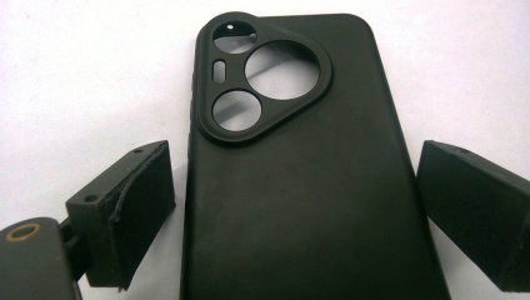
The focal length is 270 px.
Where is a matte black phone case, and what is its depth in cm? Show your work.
Position in the image: (306, 228)
Edge pixels: (189, 156), (406, 156)
Apparent span = 406 - 189 = 217 px
True span ≈ 7.0 cm
Distance from the camera = focal length · true span / apparent span = 270 · 7.0 / 217 = 8.7 cm
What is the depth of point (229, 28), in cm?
12.1
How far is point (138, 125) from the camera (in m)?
0.110
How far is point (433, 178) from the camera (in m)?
0.078
